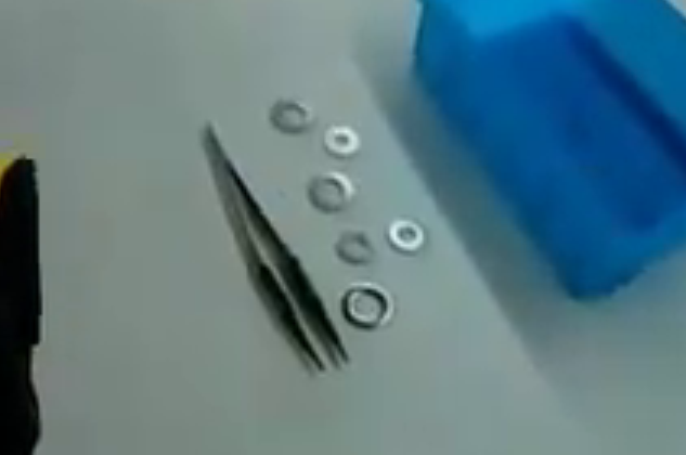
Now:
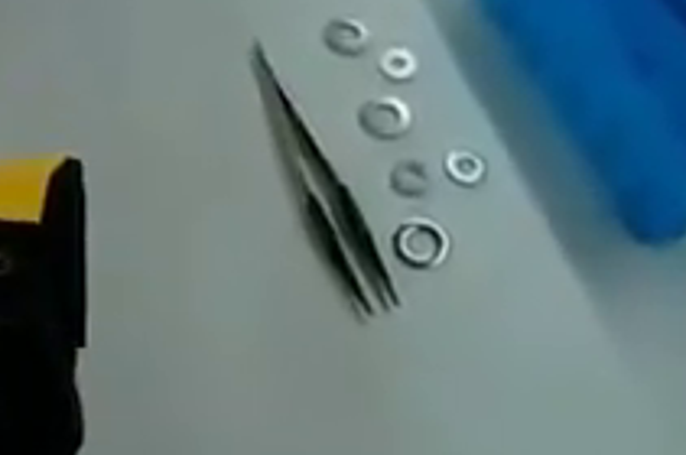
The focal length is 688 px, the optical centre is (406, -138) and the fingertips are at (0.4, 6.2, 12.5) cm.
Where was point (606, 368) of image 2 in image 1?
[546, 414]
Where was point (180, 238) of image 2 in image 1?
[141, 304]
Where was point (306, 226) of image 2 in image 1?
[258, 292]
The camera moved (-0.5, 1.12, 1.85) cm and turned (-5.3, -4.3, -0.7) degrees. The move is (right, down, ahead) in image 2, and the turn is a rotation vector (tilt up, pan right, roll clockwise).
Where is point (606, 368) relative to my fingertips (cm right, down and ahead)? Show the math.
Same point in image 1: (546, 414)
Lens distortion: too large to triangulate
Depth by eye ≈ 17.3 cm
Right of the camera ≈ 6.5 cm
Down from the camera ≈ 16.6 cm
From the fingertips = (right, down, depth) - fingertips = (6.5, 16.6, 17.3) - (0.4, 6.2, 12.5) = (6.1, 10.4, 4.8) cm
Between the fingers? no
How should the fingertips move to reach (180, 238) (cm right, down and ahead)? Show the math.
Same point in image 1: (141, 304)
Lens distortion: too large to triangulate
Depth by eye ≈ 19.6 cm
Right of the camera ≈ -7.6 cm
Down from the camera ≈ 12.6 cm
From the fingertips = (right, down, depth) - fingertips = (-7.6, 12.6, 19.6) - (0.4, 6.2, 12.5) = (-8.0, 6.4, 7.1) cm
Between the fingers? no
